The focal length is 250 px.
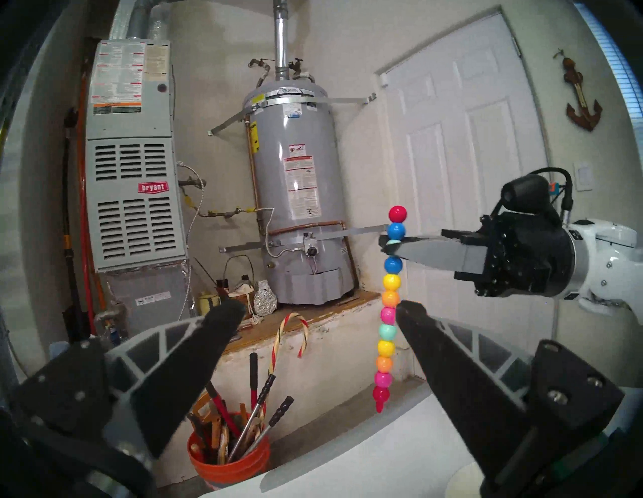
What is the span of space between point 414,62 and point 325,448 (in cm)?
173.8

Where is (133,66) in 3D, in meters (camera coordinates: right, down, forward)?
(-0.794, -0.772, 0.818)

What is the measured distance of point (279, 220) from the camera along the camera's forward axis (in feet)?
4.895

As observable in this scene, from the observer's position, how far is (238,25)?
71.41 inches

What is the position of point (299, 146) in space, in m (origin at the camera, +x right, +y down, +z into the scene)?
(-0.125, -0.622, 1.460)

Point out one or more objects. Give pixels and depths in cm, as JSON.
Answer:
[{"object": "whole marker", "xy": [387, 312], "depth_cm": 22.3}, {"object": "striped candy cane", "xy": [274, 351], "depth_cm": 100.6}]

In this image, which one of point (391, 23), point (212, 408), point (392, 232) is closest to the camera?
point (392, 232)

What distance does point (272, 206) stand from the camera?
1501 millimetres

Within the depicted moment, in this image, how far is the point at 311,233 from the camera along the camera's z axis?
1.426 meters

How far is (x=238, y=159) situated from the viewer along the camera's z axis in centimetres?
183.6

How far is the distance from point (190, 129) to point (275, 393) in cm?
180.8

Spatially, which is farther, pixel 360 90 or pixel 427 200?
pixel 360 90

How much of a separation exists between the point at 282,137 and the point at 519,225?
1.474 metres

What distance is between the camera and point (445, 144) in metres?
1.218

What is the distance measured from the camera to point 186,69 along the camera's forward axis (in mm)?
1595

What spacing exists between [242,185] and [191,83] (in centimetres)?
86.1

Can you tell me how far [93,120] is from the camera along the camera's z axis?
751mm

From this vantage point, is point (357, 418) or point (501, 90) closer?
point (501, 90)
